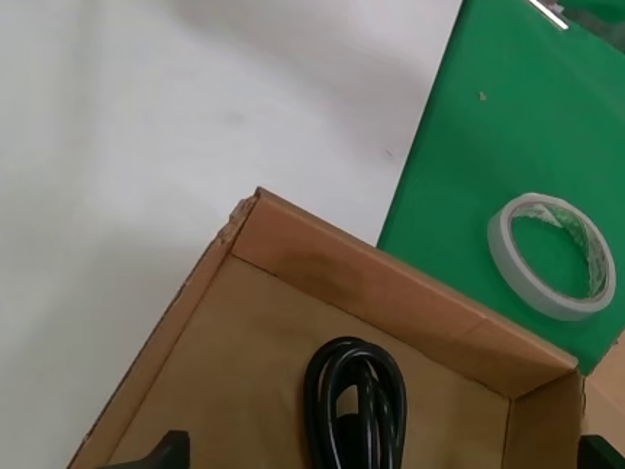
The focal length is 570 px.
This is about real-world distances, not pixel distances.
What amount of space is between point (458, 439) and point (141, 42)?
29.0cm

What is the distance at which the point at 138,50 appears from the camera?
34.4cm

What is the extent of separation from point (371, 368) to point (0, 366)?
6.05 inches

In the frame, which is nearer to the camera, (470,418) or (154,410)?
(154,410)

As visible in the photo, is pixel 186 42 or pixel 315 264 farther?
pixel 186 42

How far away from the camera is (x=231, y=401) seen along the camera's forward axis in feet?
0.842

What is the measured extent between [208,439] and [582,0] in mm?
1300

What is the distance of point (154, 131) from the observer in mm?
318

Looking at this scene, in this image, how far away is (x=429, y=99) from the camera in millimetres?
424

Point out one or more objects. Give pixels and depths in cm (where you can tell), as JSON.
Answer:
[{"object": "white tape roll", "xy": [551, 256], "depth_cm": 38.7}, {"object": "cord", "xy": [356, 439]}]

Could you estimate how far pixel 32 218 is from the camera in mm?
269

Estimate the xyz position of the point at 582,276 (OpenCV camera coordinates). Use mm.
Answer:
(189, 30, 387)

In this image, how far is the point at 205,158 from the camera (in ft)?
1.054

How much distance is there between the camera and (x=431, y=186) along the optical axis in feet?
1.235

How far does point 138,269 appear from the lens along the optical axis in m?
0.275

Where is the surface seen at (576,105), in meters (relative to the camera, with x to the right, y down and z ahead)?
(0.241, -0.118, 0.498)

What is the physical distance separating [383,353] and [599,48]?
0.484 m

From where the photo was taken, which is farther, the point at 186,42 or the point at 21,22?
the point at 186,42
